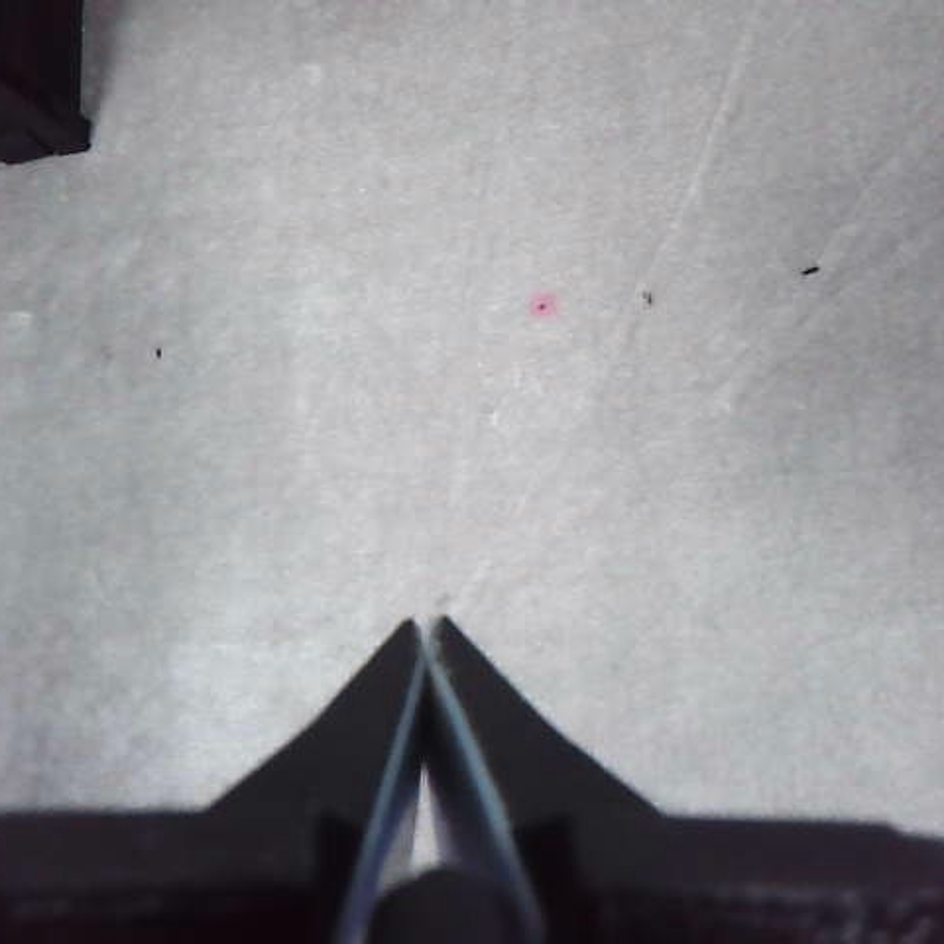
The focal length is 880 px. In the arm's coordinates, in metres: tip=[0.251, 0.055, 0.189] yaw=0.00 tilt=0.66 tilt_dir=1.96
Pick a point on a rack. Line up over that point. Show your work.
Rack: at (2, 81)
Where the gripper would land: (575, 663)
Offset right in the picture ≈ -0.208 m
Offset up in the picture ≈ 0.220 m
Picture right, in the arm's axes = (cos(yaw), sin(yaw)) = (cos(0.00), sin(0.00)) = (1.000, 0.000)
Picture up, in the arm's axes = (-sin(yaw), cos(yaw)) = (0.000, 1.000)
Move = offset right × picture right + offset up × picture up = -0.208 × (1.000, 0.000) + 0.220 × (0.000, 1.000) = (-0.208, 0.220) m
Goal = tip + move = (0.251, 0.055) + (-0.208, 0.220) = (0.043, 0.275) m
Distance to move = √((-0.208)² + 0.220²) = 0.303 m
Lined up before moving (within 0.02 m)? 0.303 ≥ 0.02, so no
